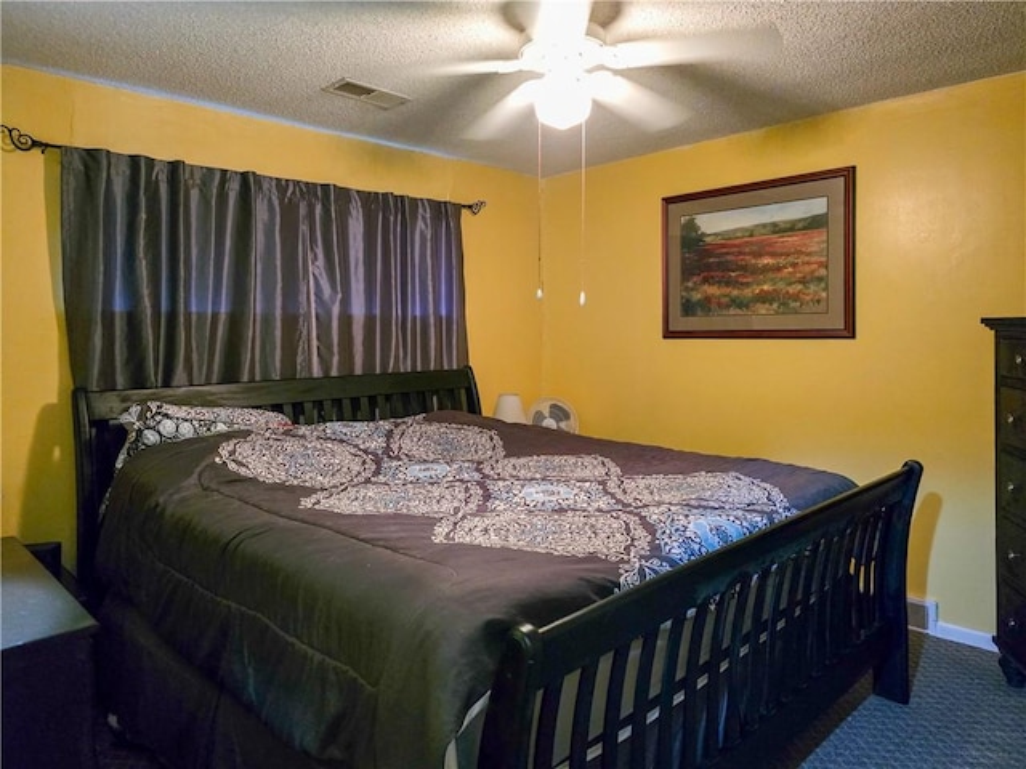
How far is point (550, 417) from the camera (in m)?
3.998
